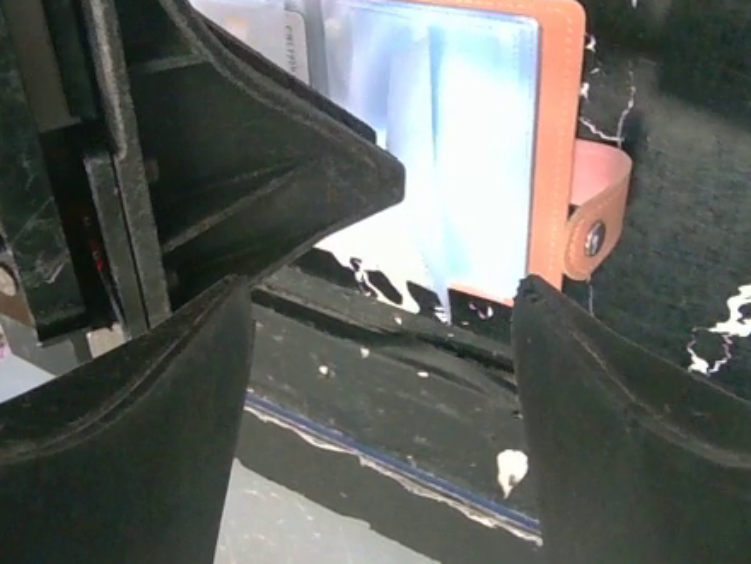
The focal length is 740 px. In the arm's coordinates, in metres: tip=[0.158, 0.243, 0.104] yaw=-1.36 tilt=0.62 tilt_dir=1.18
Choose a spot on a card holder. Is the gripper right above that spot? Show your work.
Card holder: at (449, 65)
Going straight down, the gripper lands at: (527, 132)
Gap right in the image ≈ -0.025 m
Gap up in the image ≈ 0.015 m
Image right, in the arm's axes = (cos(yaw), sin(yaw)) = (cos(-1.36), sin(-1.36)) = (0.209, -0.978)
Image up, in the arm's axes = (-sin(yaw), cos(yaw)) = (0.978, 0.209)
Move = gap right × image right + gap up × image up = -0.025 × (0.209, -0.978) + 0.015 × (0.978, 0.209) = (0.009, 0.028) m
New position = tip + move = (0.158, 0.243) + (0.009, 0.028) = (0.167, 0.271) m
Length of the move = √(0.009² + 0.028²) = 0.029 m
Lined up (within 0.02 m)? 0.029 ≥ 0.02, so no
